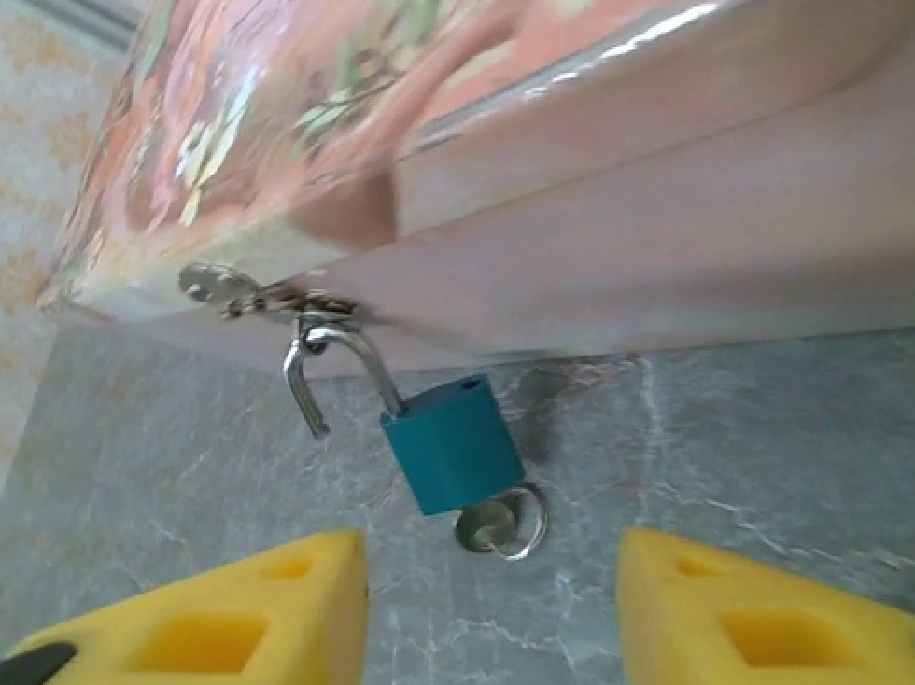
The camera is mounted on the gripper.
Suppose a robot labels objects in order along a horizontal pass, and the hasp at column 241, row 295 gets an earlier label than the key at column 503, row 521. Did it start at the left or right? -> left
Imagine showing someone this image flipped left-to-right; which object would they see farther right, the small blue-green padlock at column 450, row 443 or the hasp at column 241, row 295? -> the hasp
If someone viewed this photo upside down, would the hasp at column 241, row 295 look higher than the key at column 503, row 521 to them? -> no
